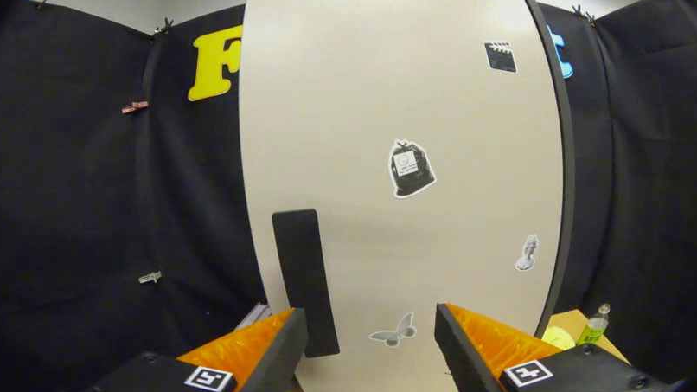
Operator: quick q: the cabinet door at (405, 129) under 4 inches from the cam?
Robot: no
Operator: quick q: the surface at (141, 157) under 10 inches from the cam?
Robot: no
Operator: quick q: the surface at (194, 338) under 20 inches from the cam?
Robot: no
